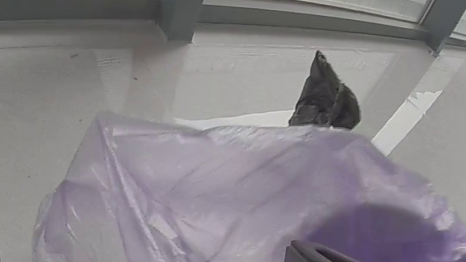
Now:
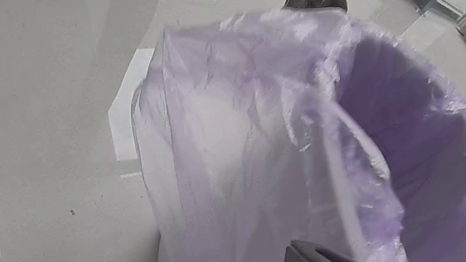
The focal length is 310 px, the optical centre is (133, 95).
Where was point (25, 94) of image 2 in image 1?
[37, 254]
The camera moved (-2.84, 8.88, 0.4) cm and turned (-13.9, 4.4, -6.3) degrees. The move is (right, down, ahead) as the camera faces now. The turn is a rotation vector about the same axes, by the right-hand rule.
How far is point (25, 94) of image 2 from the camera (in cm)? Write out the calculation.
Same point in image 1: (37, 254)
Lens distortion: too large to triangulate
Estimated depth ≈ 35.0 cm
